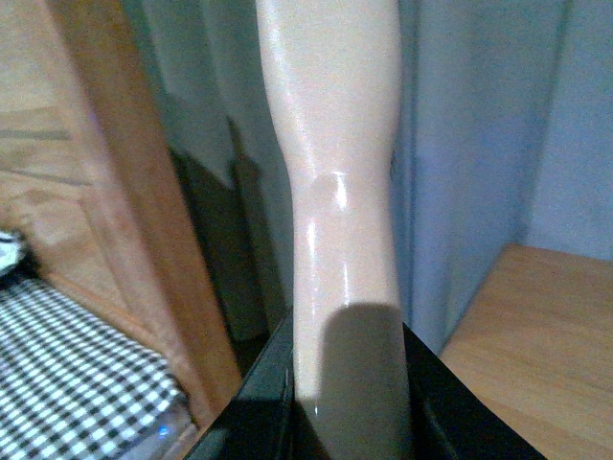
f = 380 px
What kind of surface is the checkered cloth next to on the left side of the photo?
The checkered cloth is next to a wooden panel.

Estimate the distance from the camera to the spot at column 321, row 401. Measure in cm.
~7.0 cm

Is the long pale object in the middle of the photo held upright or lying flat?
It is held upright.

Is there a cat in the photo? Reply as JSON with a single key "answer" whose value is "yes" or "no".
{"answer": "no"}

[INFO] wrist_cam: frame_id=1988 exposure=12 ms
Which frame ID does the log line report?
1988

